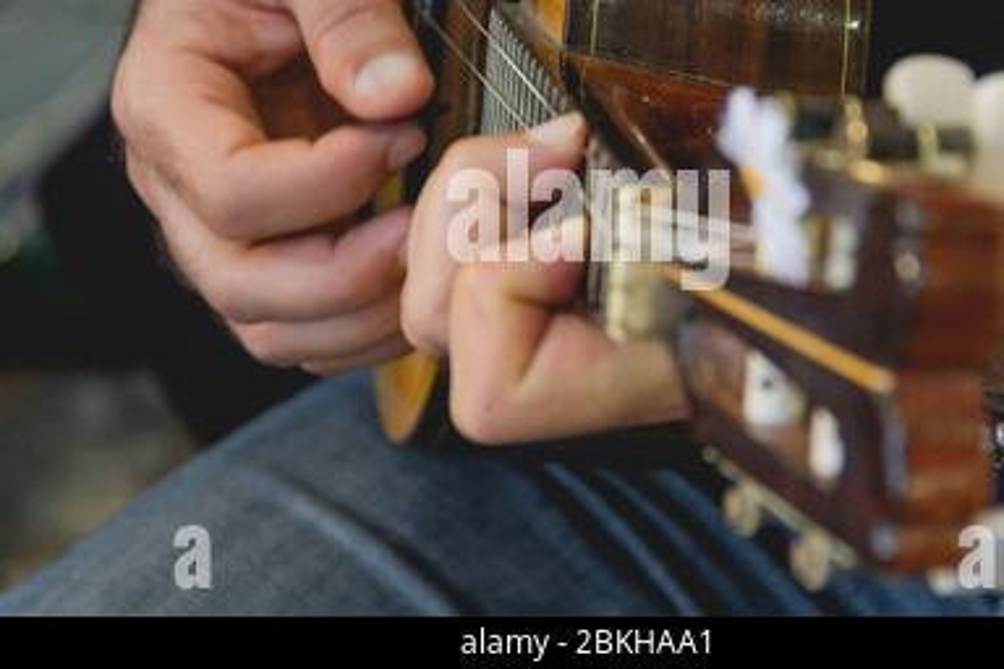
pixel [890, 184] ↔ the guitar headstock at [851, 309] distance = 2.2 cm
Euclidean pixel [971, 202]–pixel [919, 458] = 3.9 cm
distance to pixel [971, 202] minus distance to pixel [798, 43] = -17.4 cm
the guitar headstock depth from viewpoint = 33.1 cm
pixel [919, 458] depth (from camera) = 32.4 cm
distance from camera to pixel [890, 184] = 32.1 cm
